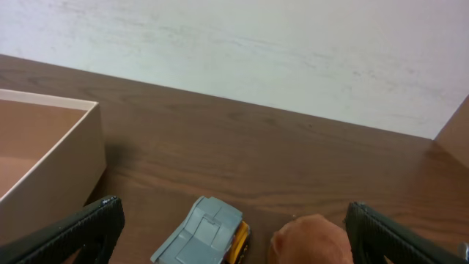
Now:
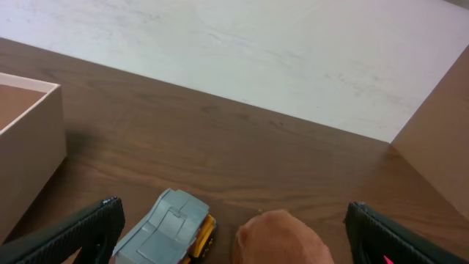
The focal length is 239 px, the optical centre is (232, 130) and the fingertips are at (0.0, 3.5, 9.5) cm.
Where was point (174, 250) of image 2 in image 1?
[211, 256]
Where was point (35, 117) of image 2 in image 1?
[79, 134]
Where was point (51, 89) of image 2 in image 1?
[91, 106]
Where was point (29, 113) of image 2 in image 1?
[74, 130]
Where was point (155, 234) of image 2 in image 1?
[192, 241]
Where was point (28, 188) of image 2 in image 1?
[76, 199]
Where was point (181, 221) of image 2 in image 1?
[216, 228]
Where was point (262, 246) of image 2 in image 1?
[298, 252]
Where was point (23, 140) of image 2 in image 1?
[70, 155]
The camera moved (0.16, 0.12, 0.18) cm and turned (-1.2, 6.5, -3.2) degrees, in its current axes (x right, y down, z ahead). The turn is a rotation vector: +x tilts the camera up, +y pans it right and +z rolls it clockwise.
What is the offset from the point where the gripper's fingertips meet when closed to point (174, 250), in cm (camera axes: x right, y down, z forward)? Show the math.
Match in image 1: (211, 256)
Lens distortion: small
With the camera's turn undone = (211, 256) rotated by (1.2, -6.5, 3.2) degrees = (177, 250)
Parallax in x = 177 − 174 = 3 px, too small to triangulate
Depth ≈ 18.4 cm
Right of the camera = (x − centre x) × depth / focal length = (174 − 232) × 18.4 / 239 = -4.5 cm
Down from the camera = (y − centre y) × depth / focal length = (250 − 130) × 18.4 / 239 = 9.2 cm
Offset = (right, down, depth) − fingertips = (-4.5, 9.2, 18.4) − (0.0, 3.5, 9.5) = (-4.5, 5.7, 8.9) cm
Would the fingertips close on that exact spot? no
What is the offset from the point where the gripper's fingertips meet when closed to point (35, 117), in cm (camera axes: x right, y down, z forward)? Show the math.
Match in image 1: (79, 134)
Lens distortion: small
With the camera's turn undone = (79, 134) rotated by (1.2, -6.5, 3.2) degrees = (38, 119)
Parallax in x = 38 − 35 = 3 px, too small to triangulate
Depth ≈ 22.4 cm
Right of the camera ≈ -18.7 cm
Down from the camera ≈ -1.3 cm
Offset = (right, down, depth) − fingertips = (-18.7, -1.3, 22.4) − (0.0, 3.5, 9.5) = (-18.7, -4.8, 12.9) cm
Would the fingertips close on that exact spot? no
